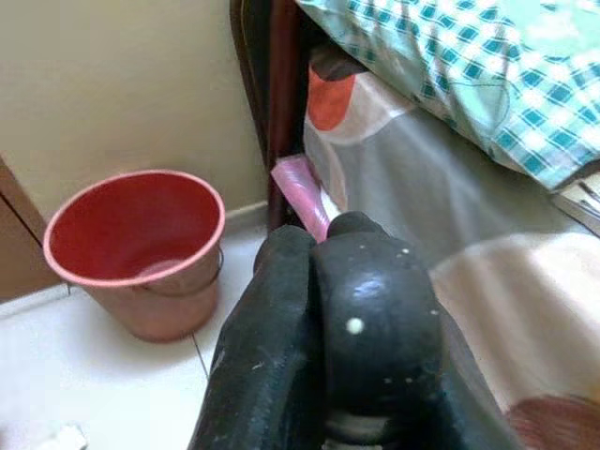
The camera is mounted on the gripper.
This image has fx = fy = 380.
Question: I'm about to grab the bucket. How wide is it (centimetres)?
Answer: 32.2 cm

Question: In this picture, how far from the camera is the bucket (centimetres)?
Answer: 80.4 cm

